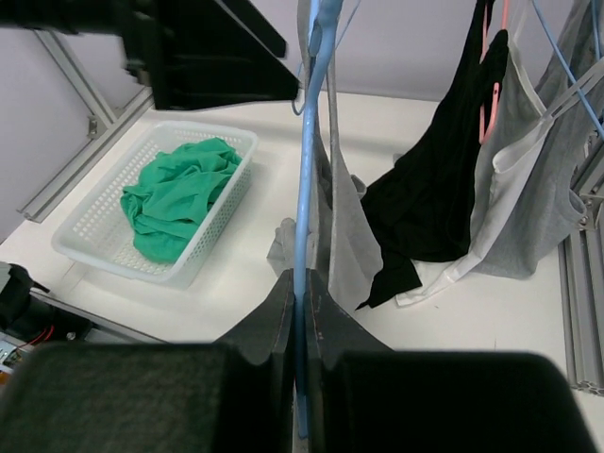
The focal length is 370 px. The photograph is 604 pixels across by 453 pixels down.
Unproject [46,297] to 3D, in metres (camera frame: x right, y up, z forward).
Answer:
(-0.475, -0.123, 0.676)

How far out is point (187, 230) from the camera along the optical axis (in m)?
0.629

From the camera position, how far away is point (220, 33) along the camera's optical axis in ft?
0.649

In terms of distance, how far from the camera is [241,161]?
674 mm

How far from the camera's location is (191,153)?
0.712m

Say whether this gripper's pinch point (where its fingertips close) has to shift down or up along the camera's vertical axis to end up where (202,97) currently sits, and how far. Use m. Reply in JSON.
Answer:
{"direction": "up", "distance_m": 0.096}

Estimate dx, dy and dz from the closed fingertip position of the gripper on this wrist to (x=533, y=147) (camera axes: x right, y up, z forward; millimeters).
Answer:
(266, 113, 269)

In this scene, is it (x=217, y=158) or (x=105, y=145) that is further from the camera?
(x=105, y=145)

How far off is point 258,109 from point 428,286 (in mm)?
622

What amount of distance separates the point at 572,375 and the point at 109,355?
607 mm

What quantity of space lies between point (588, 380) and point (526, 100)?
358mm

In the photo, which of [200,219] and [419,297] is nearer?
[419,297]

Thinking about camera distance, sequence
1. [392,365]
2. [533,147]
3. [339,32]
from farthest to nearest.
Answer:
[339,32]
[533,147]
[392,365]

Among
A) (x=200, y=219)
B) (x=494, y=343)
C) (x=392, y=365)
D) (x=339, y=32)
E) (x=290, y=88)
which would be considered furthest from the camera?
(x=339, y=32)

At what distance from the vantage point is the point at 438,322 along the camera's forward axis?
55.1 cm

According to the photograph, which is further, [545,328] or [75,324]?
[75,324]

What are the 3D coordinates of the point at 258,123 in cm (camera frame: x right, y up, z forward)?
(-11.1, 26.7, 91.0)

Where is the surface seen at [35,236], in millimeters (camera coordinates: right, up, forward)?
(-574, -11, 782)

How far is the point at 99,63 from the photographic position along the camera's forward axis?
95.5 centimetres

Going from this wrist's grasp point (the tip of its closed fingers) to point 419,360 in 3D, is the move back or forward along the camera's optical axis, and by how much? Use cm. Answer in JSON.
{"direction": "back", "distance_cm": 11.7}

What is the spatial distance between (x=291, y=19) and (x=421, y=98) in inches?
14.44

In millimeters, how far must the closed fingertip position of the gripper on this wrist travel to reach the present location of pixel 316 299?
45

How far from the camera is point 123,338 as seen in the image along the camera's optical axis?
0.604 meters

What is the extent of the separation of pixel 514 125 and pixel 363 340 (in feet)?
1.734

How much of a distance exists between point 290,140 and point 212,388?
33.50 inches

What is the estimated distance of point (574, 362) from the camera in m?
0.485

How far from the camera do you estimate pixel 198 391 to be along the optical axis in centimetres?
3.1
